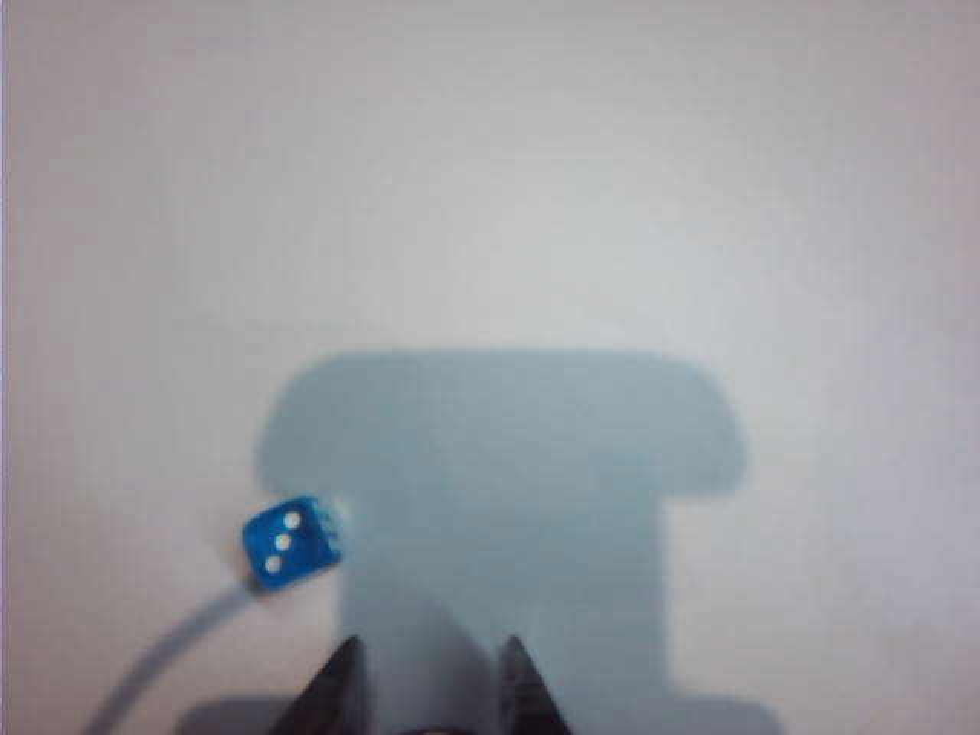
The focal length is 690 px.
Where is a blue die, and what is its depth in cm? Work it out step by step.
Pixel: (291, 539)
Edges: (276, 507), (305, 574)
Apparent size = sqrt((305 - 276)^2 + (574 - 507)^2) = 73 px
Real size ≈ 1.1 cm
Depth = focal length * real size / apparent size = 690 * 1.1 / 73 = 10.4 cm
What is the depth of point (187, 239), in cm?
13.5
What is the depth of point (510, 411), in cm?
12.5
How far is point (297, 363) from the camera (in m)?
0.128
